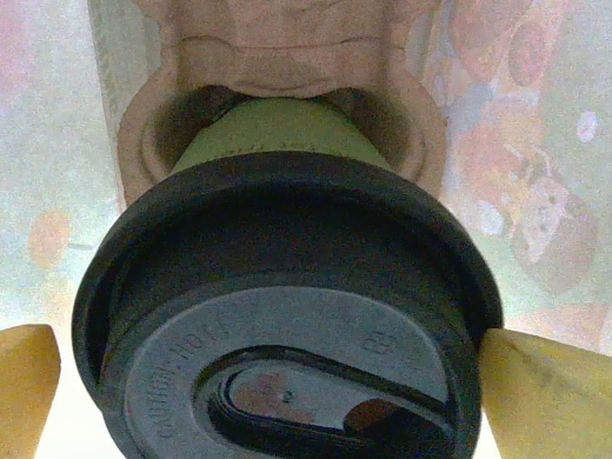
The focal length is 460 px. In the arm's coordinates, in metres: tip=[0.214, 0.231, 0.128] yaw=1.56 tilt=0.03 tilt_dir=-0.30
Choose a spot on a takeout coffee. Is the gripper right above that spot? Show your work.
Takeout coffee: pixel (284, 304)
Where the gripper would land: (270, 350)
Offset right in the picture ≈ 0.002 m
Offset up in the picture ≈ 0.023 m
Picture right, in the arm's axes = (cos(yaw), sin(yaw)) = (cos(1.56), sin(1.56)) = (0.011, 1.000)
Picture up, in the arm's axes = (-sin(yaw), cos(yaw)) = (-1.000, 0.011)
Move = offset right * picture right + offset up * picture up = 0.002 * (0.011, 1.000) + 0.023 * (-1.000, 0.011) = (-0.023, 0.002) m
Target = tip + move = (0.214, 0.231) + (-0.023, 0.002) = (0.191, 0.233) m
Length of the move = sqrt((-0.023)^2 + 0.002^2) = 0.023 m
Lined up (within 0.02 m)? 0.023 >= 0.02, so no
